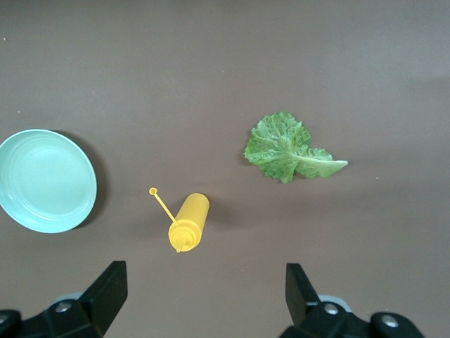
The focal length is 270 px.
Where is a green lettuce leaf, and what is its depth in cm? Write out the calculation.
Pixel: (278, 148)
Edges: (256, 125), (316, 177)
Apparent span = √((316 − 256)² + (177 − 125)²) = 79 px
Real span ≈ 14.1 cm
Depth = focal length × real span ÷ apparent span = 270 × 14.1 ÷ 79 = 48.2 cm
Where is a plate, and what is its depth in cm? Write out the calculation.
Pixel: (47, 175)
Edges: (48, 130), (48, 232)
Apparent span = 232 − 130 = 102 px
Real span ≈ 19.8 cm
Depth = focal length × real span ÷ apparent span = 270 × 19.8 ÷ 102 = 52.4 cm
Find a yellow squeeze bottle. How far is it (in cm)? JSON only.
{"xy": [188, 224], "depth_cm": 38.5}
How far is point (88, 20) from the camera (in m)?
0.468
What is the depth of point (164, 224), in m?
0.539
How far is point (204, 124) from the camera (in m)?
0.497
